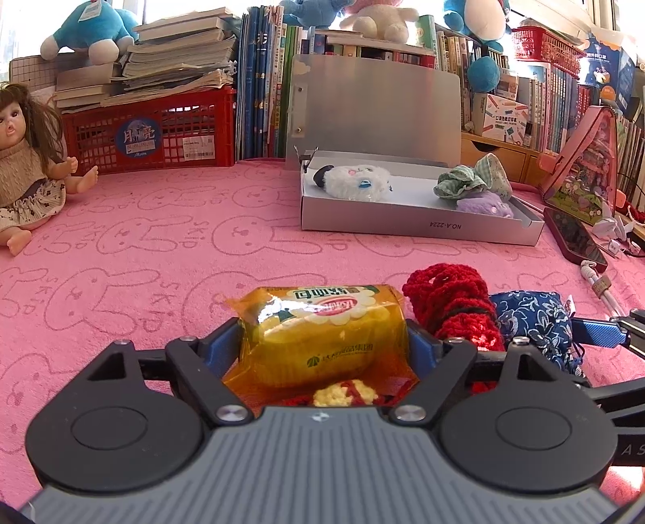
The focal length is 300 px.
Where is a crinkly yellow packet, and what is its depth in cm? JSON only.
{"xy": [303, 335], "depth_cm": 11.8}
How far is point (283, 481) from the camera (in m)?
0.04
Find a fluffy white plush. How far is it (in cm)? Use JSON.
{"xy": [350, 182], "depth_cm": 35.2}
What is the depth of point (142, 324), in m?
0.17
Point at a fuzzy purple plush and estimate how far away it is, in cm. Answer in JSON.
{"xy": [484, 202], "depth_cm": 31.9}
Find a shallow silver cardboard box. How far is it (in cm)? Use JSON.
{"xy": [408, 211], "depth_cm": 29.0}
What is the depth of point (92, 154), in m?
0.46
